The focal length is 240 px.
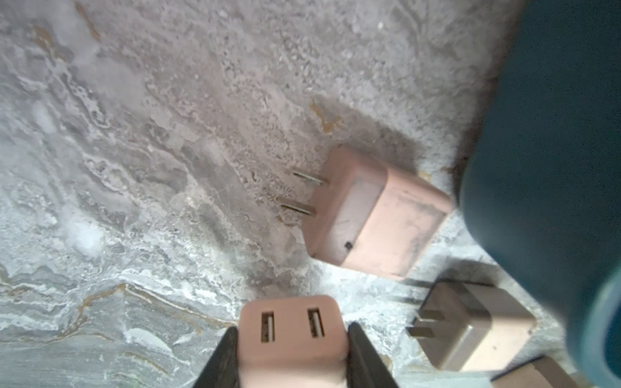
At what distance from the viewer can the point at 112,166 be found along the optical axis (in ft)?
0.303

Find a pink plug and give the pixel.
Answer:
[292,357]

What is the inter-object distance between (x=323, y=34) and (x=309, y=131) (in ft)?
0.105

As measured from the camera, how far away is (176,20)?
0.078 meters

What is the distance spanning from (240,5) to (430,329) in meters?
0.170

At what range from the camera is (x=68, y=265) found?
0.349 feet

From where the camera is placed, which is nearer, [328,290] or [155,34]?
[155,34]

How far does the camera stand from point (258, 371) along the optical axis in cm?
7.5

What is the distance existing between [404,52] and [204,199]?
9.7 centimetres

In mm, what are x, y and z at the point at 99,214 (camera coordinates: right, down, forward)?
(-92, 8, 99)

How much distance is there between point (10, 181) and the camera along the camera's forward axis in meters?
0.088

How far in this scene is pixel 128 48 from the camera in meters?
0.078

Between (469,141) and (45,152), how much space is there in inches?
6.83

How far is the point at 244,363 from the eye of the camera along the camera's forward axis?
0.246 ft

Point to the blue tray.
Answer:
(570,126)

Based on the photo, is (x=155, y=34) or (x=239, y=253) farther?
(x=239, y=253)

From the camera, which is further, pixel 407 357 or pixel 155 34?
pixel 407 357

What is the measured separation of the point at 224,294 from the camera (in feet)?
0.415

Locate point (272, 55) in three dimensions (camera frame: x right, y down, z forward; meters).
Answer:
(-0.014, -0.046, 0.086)
